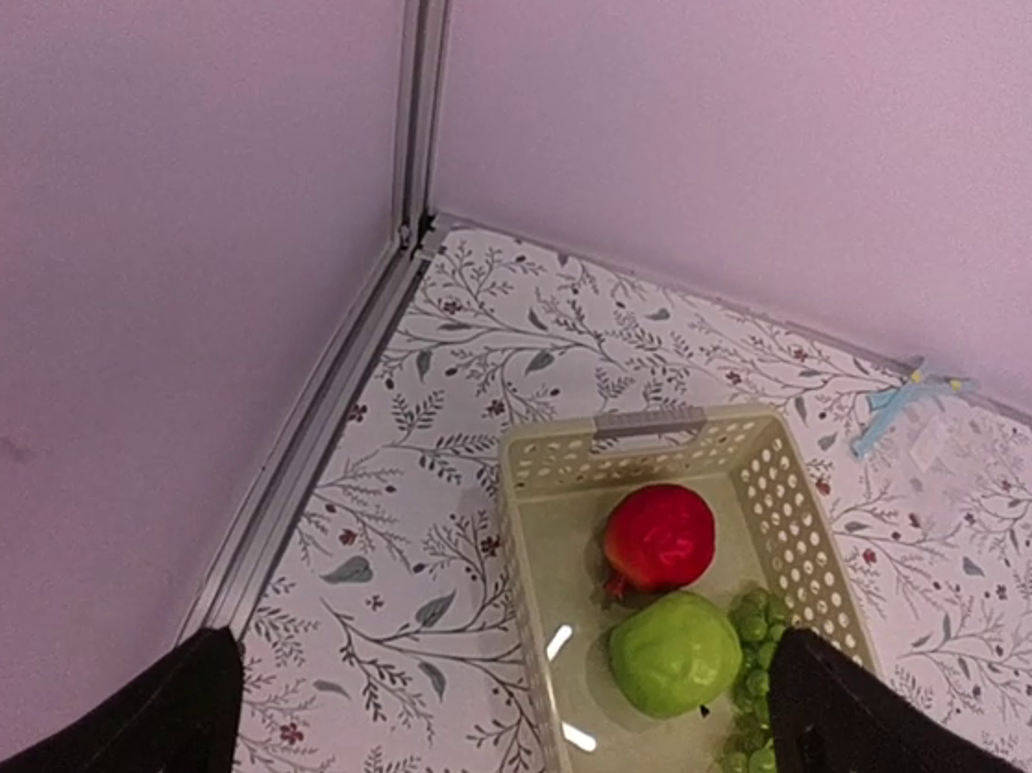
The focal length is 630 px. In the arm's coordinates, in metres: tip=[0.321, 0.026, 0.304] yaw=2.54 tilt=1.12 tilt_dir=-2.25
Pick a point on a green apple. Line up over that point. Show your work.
Green apple: at (675, 651)
Where the gripper would land: (425, 747)
Offset right in the image: about 0.133 m
Offset up in the image: about 0.049 m
Image right, in the arm's axes = (cos(yaw), sin(yaw)) = (cos(2.54), sin(2.54)) = (-0.824, 0.566)
Image up, in the arm's axes = (-sin(yaw), cos(yaw)) = (-0.566, -0.824)
Move = offset right * image right + offset up * image up = 0.133 * (-0.824, 0.566) + 0.049 * (-0.566, -0.824) = (-0.137, 0.035) m
New position = tip + move = (0.321, 0.026) + (-0.137, 0.035) = (0.184, 0.061) m
Length of the move = sqrt((-0.137)^2 + 0.035^2) = 0.141 m
Lined up to begin with (within 0.02 m)? 0.141 >= 0.02, so no
